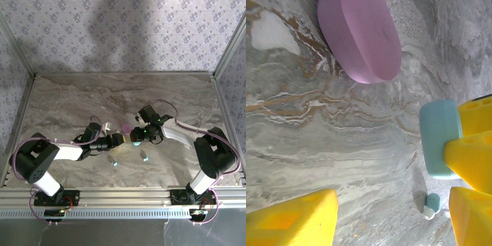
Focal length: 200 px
**Question:** Work out how the tool tip must move in its own frame to touch the closed pink oval case at pixel <361, 38>. Roughly is fine.
**Answer:** left: 16mm, up: 67mm and forward: 42mm

